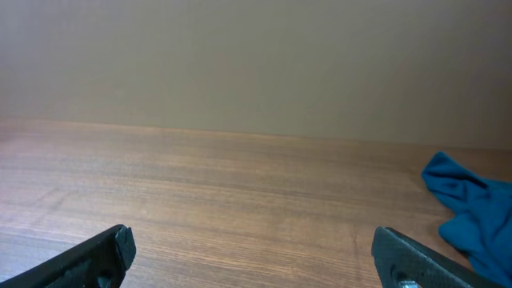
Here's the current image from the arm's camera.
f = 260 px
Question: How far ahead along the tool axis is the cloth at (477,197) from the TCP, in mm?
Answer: 231 mm

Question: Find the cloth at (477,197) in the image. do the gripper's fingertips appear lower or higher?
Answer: lower

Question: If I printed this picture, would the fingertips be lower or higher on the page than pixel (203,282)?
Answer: higher

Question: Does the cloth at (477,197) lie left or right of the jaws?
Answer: right

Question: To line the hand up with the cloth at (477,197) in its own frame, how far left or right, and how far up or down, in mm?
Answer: right: 316 mm, down: 150 mm

